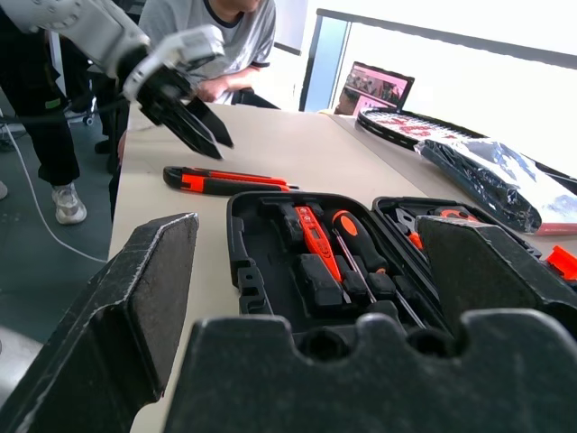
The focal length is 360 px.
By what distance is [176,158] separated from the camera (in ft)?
1.471

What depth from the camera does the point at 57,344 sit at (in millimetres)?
56

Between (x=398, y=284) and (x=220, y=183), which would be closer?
(x=398, y=284)

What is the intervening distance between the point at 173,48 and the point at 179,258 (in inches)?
12.65

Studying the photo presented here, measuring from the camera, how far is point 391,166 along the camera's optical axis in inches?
22.54

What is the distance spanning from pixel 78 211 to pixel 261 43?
100.6 cm

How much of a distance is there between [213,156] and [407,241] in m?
0.230

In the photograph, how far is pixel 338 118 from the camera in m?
0.801

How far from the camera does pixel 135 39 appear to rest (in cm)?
37.2

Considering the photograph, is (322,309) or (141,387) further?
(322,309)

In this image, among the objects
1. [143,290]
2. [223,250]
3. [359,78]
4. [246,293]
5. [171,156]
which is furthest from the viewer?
[359,78]

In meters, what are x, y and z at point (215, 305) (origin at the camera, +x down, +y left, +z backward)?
(0.063, 0.047, -0.246)

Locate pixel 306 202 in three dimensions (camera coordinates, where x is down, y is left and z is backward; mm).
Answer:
(-12, -22, -350)

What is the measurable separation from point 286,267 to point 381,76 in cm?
88.6

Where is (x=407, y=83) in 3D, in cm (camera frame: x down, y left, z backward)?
(-35.1, -33.2, -94.5)

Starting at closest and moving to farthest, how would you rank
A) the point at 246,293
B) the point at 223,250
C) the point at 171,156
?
the point at 246,293 → the point at 223,250 → the point at 171,156

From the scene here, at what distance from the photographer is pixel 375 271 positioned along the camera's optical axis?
0.281 metres

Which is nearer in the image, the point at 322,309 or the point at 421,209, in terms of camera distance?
the point at 322,309

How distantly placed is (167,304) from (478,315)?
0.059 meters

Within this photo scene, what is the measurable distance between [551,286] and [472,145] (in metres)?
0.555

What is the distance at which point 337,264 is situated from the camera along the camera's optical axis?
0.936 feet

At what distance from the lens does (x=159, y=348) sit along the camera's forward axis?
0.068 metres

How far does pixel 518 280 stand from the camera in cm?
6.3
